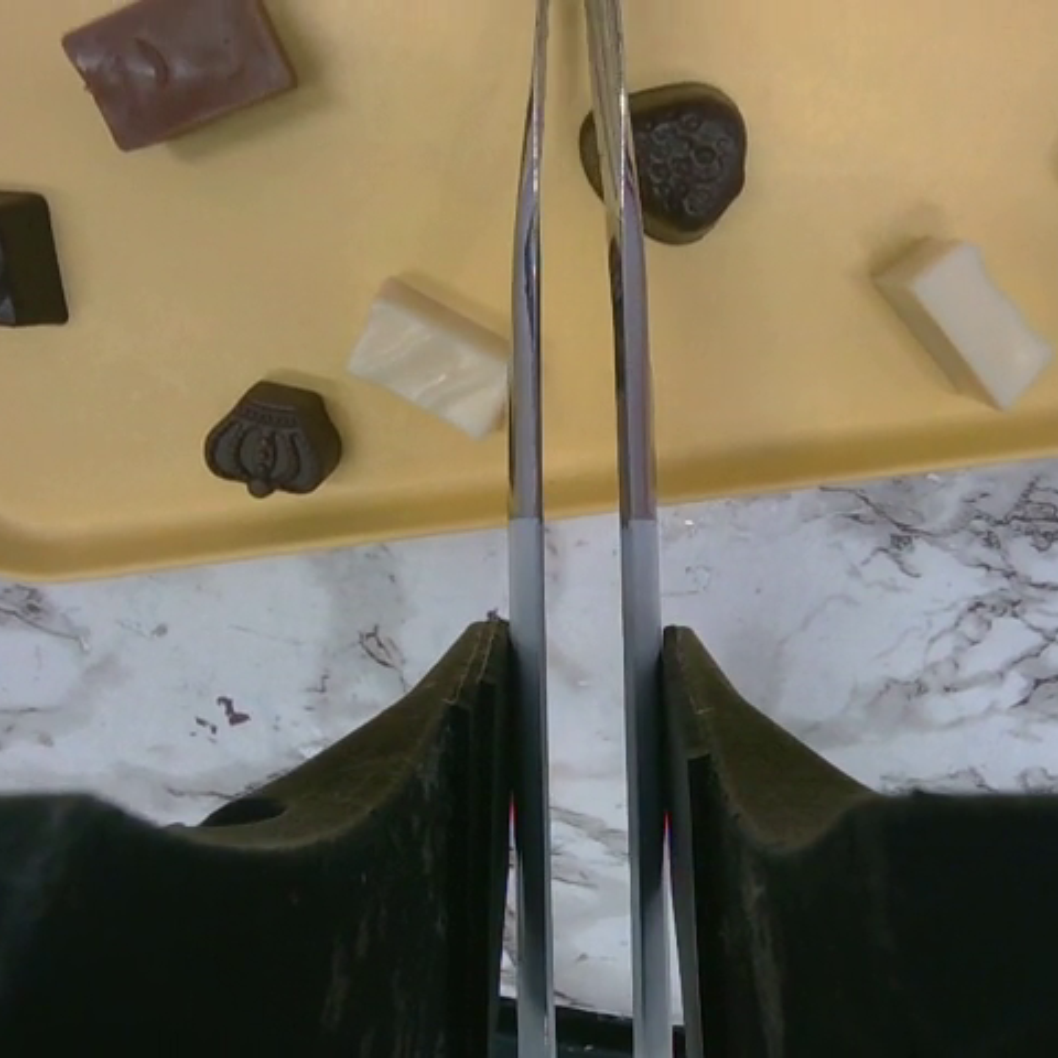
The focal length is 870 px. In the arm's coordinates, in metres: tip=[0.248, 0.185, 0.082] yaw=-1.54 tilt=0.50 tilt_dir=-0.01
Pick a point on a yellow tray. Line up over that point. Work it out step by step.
Yellow tray: pixel (230, 252)
Where the gripper would land: (593, 511)
Error right in the image: about -0.076 m
Error up in the image: about 0.063 m
Image right, in the arm's axes = (cos(yaw), sin(yaw)) = (cos(-1.54), sin(-1.54)) = (0.031, -1.000)
Image up, in the arm's axes = (-sin(yaw), cos(yaw)) = (1.000, 0.031)
Move = error right * image right + error up * image up = -0.076 * (0.031, -1.000) + 0.063 * (1.000, 0.031) = (0.061, 0.078) m
Target = tip + move = (0.248, 0.185) + (0.061, 0.078) = (0.309, 0.263) m
Length of the move = sqrt(0.061^2 + 0.078^2) = 0.099 m
Lined up before moving (within 0.02 m)? 0.099 >= 0.02, so no
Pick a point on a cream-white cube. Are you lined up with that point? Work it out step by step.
Cream-white cube: pixel (940, 287)
Where the gripper would land: (593, 511)
Error right in the image: about 0.072 m
Error up in the image: about 0.055 m
Image right, in the arm's axes = (cos(yaw), sin(yaw)) = (cos(-1.54), sin(-1.54)) = (0.031, -1.000)
Image up, in the arm's axes = (-sin(yaw), cos(yaw)) = (1.000, 0.031)
Move = error right * image right + error up * image up = 0.072 * (0.031, -1.000) + 0.055 * (1.000, 0.031) = (0.057, -0.070) m
Target = tip + move = (0.248, 0.185) + (0.057, -0.070) = (0.305, 0.115) m
Length of the move = sqrt(0.057^2 + (-0.070)^2) = 0.090 m
Lined up (within 0.02 m)? 0.090 >= 0.02, so no
